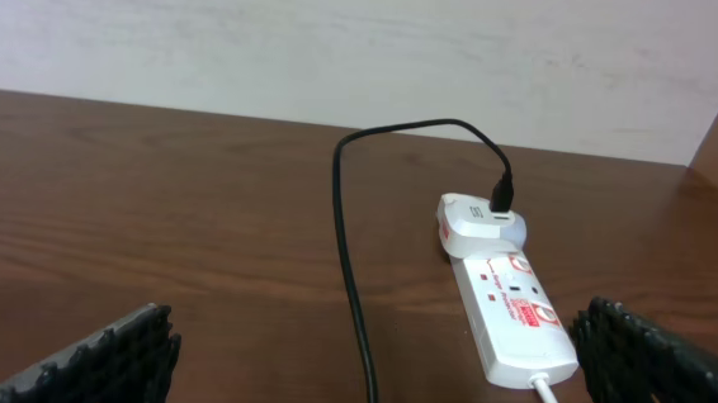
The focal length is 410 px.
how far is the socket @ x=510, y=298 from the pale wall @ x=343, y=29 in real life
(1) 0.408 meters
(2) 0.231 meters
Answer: (1) 0.408 meters
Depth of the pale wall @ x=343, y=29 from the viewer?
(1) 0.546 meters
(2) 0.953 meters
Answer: (1) 0.546 meters
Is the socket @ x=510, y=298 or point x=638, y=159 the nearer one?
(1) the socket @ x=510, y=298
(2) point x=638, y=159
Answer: (1) the socket @ x=510, y=298
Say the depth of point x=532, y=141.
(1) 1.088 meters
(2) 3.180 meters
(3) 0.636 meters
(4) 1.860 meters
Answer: (3) 0.636 meters
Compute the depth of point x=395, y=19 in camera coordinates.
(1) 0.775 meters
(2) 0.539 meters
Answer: (2) 0.539 meters
